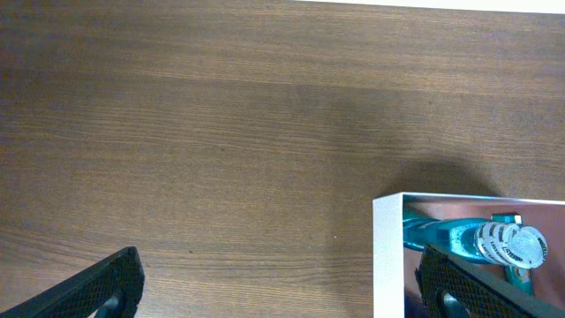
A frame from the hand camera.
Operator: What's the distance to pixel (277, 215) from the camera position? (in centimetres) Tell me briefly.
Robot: In this image, the depth of pixel (277, 215) is roughly 38.3 centimetres.
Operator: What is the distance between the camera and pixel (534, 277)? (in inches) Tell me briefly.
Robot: Measured from the camera, pixel (534, 277) is 13.6 inches away.
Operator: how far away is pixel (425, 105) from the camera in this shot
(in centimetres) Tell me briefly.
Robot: Pixel (425, 105) has a depth from the camera of 42.0 centimetres.
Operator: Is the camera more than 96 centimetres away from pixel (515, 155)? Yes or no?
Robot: No
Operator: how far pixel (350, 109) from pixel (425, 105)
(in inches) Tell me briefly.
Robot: The segment joining pixel (350, 109) and pixel (425, 105) has a length of 4.4 inches.
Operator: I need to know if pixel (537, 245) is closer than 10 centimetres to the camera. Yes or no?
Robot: No
